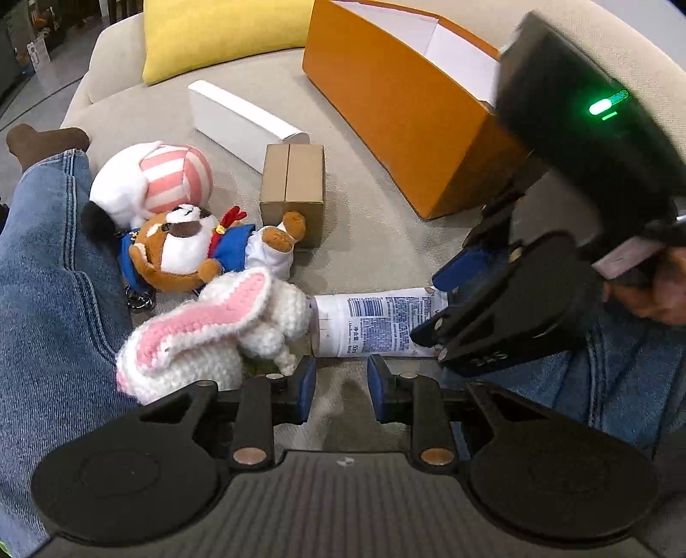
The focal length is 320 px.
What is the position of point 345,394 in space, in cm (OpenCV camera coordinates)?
(-0.4, 6.5, 19.8)

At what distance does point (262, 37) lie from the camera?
15.16 inches

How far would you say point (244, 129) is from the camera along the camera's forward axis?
0.24 metres

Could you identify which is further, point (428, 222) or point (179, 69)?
point (179, 69)

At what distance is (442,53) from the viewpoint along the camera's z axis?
1.242ft

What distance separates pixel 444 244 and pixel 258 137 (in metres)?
0.18

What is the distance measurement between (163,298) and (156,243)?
52 millimetres

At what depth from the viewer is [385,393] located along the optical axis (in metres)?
0.10

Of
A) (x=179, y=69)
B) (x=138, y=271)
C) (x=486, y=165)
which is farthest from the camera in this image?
(x=179, y=69)

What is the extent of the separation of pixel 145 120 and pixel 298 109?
0.673 feet

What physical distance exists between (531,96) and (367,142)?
0.27m

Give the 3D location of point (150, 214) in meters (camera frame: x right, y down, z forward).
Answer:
(-0.147, -0.057, 0.197)

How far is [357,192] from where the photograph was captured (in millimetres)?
277

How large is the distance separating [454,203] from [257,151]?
174 millimetres

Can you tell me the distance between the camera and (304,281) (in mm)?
232

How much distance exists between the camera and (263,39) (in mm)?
389

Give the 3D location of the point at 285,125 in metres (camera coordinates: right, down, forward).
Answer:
(-0.053, -0.131, 0.226)

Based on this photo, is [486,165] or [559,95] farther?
[486,165]

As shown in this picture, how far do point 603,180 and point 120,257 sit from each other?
0.945 ft

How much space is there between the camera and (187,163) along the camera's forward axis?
189mm

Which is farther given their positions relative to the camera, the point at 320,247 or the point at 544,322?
the point at 320,247

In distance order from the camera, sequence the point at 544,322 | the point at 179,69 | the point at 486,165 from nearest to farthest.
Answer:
the point at 544,322
the point at 486,165
the point at 179,69

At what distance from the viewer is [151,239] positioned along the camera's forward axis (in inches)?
6.89
